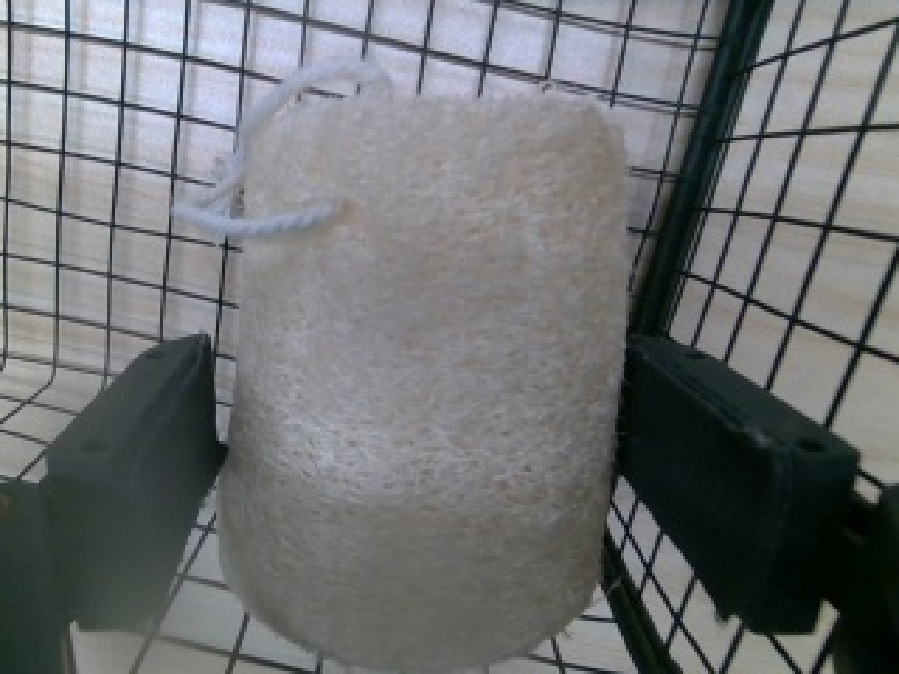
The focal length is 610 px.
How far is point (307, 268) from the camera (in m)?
0.067
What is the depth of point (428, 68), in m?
0.126
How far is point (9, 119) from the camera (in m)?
0.138
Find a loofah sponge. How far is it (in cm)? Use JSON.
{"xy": [414, 492], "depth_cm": 6.7}
